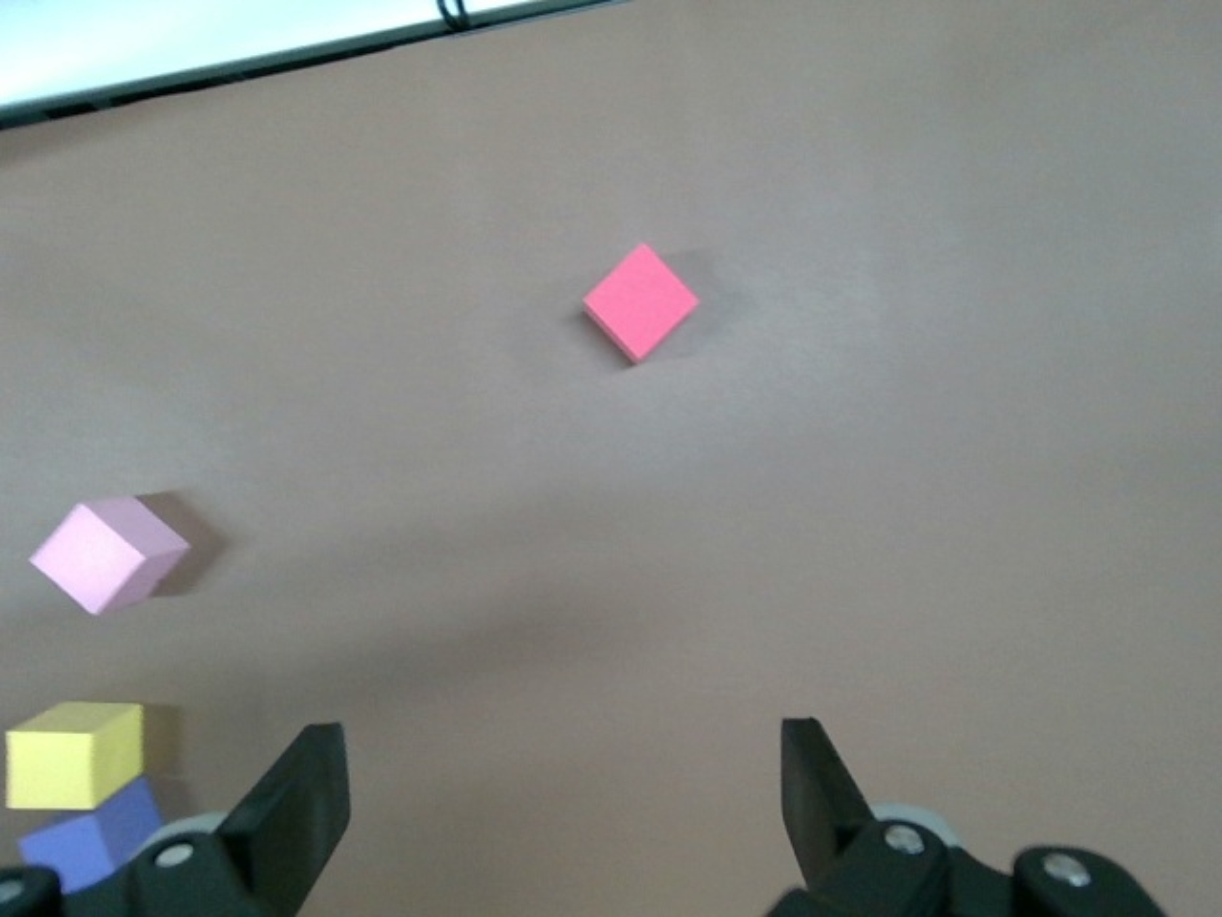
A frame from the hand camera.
How much is the width of the pink block at 642,300? -> Around 0.063 m across.
how far the yellow block at 79,753 from the pink block at 642,300 -> Roughly 0.540 m.
